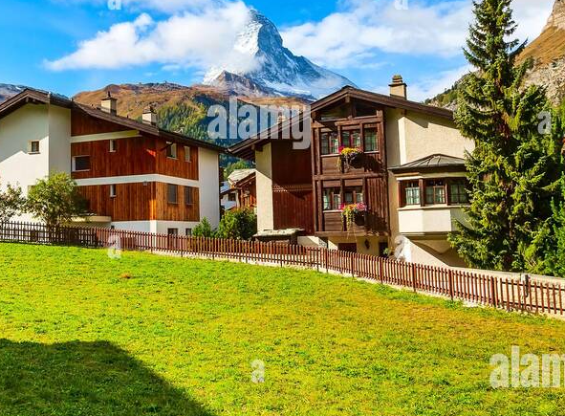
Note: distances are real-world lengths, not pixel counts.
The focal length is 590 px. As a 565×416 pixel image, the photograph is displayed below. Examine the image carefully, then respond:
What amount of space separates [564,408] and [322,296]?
37.0 ft

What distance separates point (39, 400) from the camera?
9.83 meters

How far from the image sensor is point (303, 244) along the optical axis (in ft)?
121

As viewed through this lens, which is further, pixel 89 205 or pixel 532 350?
pixel 89 205

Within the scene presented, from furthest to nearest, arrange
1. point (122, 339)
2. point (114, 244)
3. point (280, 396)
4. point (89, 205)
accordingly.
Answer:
1. point (89, 205)
2. point (114, 244)
3. point (122, 339)
4. point (280, 396)

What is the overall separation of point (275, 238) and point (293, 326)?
20.0m

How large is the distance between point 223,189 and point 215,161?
88.4 feet

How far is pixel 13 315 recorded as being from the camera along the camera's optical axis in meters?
16.3

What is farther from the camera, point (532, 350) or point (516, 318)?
point (516, 318)

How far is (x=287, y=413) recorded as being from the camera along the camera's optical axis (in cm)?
987

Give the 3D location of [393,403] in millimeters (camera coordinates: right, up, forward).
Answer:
(1943, -3425, 10727)

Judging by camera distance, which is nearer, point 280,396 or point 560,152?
point 280,396

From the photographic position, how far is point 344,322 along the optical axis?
1763 cm

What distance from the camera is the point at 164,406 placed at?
9897 mm

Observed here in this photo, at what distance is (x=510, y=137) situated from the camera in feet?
89.6

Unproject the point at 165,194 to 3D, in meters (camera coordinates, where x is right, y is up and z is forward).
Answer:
(-7.52, 0.91, 37.31)

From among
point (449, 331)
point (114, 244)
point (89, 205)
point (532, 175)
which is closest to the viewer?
point (449, 331)

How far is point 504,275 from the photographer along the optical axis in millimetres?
20904

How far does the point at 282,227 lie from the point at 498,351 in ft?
73.9

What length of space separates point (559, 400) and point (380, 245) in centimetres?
2415

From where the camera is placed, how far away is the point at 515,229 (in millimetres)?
26652

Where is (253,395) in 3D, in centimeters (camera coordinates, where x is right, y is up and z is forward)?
(-53, -332, 1071)

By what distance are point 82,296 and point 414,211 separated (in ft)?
64.1
